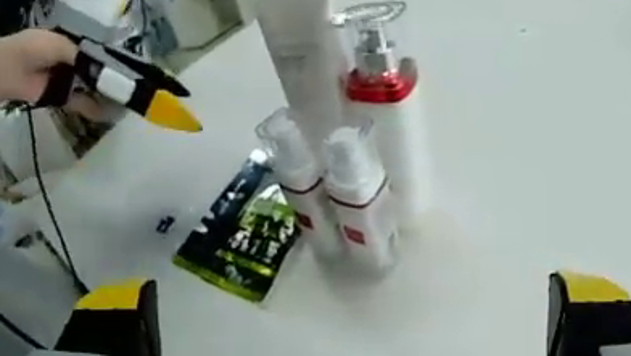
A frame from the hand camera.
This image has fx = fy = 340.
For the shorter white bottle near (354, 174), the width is 3.3 centimeters.
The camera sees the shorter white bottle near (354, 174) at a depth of 17.7 centimeters.
